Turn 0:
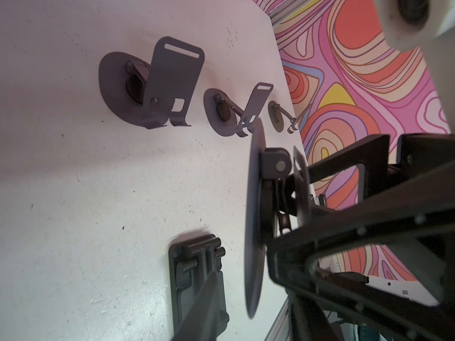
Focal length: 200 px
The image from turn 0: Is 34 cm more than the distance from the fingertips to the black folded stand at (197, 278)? yes
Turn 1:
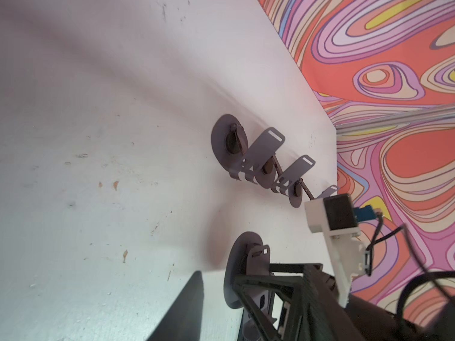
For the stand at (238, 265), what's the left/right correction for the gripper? left 1.0 cm
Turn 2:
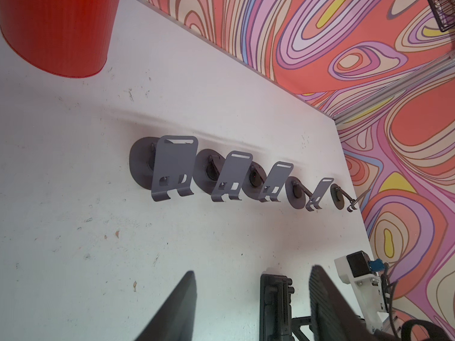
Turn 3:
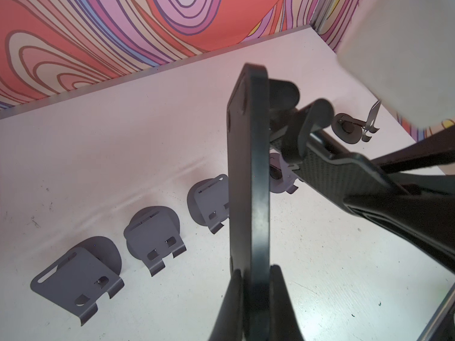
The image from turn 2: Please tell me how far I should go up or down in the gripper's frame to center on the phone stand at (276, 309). down 28.4 cm
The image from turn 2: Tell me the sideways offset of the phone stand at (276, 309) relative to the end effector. right 5.3 cm
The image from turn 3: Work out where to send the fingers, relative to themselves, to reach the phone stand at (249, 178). right 0.1 cm, up 5.0 cm, forward 0.4 cm
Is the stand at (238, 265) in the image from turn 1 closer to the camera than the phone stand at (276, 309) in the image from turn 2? yes
